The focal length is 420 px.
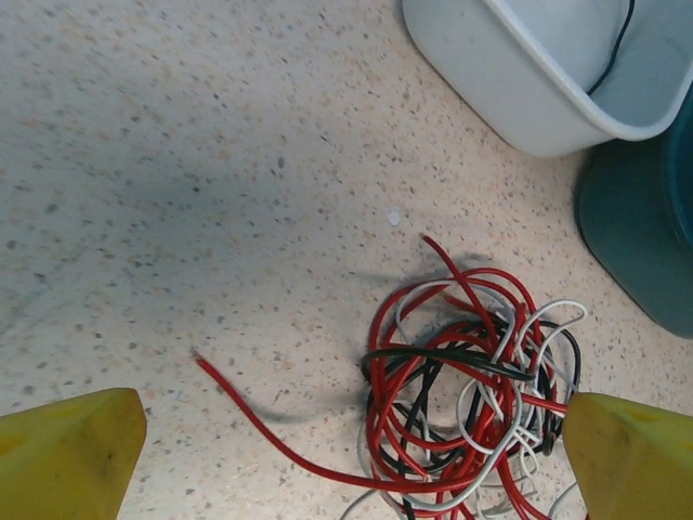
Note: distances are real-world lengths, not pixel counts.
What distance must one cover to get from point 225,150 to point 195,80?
0.112 feet

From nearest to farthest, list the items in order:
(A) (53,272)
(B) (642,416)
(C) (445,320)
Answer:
(B) (642,416), (A) (53,272), (C) (445,320)

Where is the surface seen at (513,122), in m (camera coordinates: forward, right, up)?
(0.232, 0.093, 0.076)

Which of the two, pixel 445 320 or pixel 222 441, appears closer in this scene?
pixel 222 441

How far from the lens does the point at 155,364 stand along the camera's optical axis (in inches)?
6.56

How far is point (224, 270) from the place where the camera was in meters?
0.18

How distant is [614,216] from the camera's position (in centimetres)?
23.8

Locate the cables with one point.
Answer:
(466,402)

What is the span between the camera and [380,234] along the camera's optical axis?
0.21 meters

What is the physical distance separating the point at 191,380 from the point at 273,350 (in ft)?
0.12

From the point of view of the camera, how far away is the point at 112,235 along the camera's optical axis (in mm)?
168

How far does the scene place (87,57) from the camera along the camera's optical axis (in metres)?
0.17

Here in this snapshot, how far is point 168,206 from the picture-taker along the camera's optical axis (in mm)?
177

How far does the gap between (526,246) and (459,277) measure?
0.07 metres

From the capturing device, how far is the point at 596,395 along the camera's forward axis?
8.4 centimetres

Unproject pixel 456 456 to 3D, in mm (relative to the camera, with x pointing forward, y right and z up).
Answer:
(187, 49, -88)

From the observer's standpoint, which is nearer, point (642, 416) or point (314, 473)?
point (642, 416)

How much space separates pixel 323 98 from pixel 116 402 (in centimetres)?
17.3
